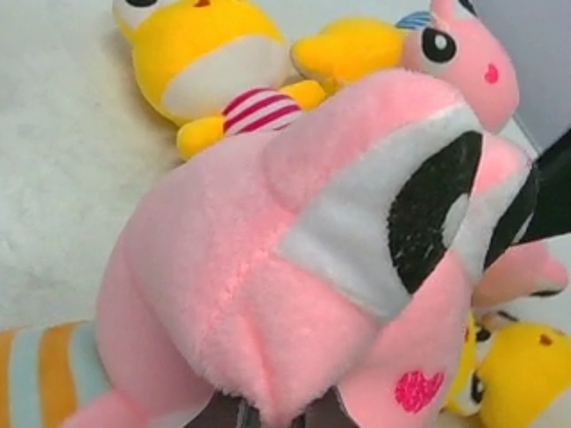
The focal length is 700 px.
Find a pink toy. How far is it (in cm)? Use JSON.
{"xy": [455, 47], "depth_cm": 51.0}
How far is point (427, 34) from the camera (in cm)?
50.1
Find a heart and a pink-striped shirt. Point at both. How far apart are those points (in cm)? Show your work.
Heart: at (416, 389), depth ≈ 16.1 cm
Pink-striped shirt: at (254, 109), depth ≈ 49.0 cm
Difference in the image plane ≈ 16.1 cm
Depth difference = 49.0 - 16.1 = 32.9 cm
Distance = √(difference in the image plane² + depth difference²) = √(16.1² + 32.9²) = 36.6 cm
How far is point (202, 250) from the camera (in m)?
0.12
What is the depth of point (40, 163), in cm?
45.7
